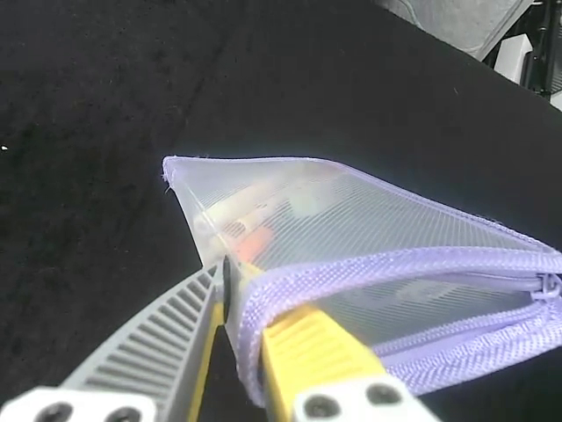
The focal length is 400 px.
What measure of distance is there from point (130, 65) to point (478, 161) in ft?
0.905

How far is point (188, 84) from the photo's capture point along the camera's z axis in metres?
0.281

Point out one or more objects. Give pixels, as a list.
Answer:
- clear plastic pouch (368, 221)

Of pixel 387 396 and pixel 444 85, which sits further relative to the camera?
pixel 444 85

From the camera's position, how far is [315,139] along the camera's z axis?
0.975ft

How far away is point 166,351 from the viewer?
0.294 ft

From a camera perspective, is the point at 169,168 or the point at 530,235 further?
the point at 530,235

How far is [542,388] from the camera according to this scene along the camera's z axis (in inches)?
12.27

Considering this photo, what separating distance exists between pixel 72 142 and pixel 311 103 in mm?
168

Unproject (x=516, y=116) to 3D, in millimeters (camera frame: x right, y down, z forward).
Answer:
(208, -75, 339)

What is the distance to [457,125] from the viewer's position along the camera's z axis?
325 millimetres

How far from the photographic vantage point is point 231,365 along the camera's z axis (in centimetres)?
26.3

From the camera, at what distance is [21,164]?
0.823 ft

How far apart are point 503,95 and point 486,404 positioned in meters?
0.248

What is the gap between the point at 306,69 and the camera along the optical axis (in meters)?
0.302

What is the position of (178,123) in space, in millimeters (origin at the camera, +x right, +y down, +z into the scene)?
(-64, -57, 276)

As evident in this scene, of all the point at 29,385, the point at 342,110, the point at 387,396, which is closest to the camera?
the point at 387,396
